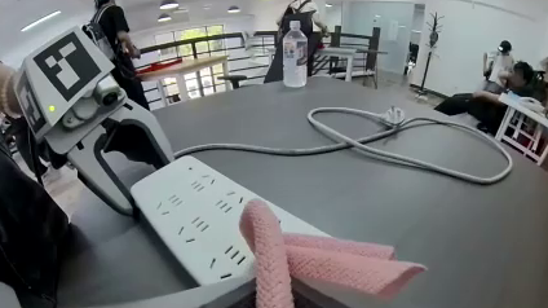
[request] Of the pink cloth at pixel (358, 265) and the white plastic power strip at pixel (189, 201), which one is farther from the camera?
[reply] the white plastic power strip
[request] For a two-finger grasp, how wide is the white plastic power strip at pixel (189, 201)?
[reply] 8.3 centimetres
